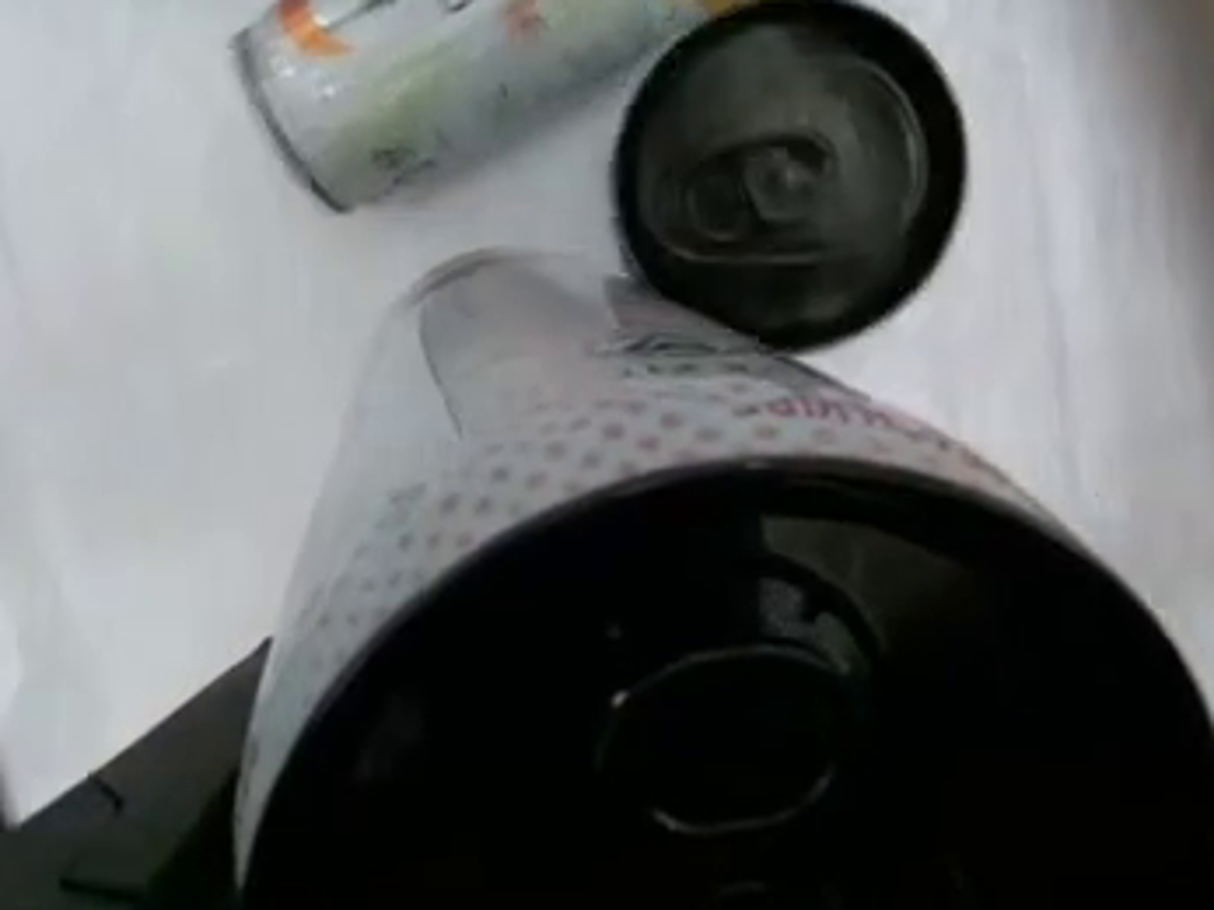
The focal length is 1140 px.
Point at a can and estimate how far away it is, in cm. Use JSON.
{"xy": [732, 827], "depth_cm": 7.4}
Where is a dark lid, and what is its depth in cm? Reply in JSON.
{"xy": [788, 159], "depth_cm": 17.4}
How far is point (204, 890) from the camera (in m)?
0.067
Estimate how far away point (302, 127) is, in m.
0.278
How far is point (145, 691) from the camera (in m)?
0.389
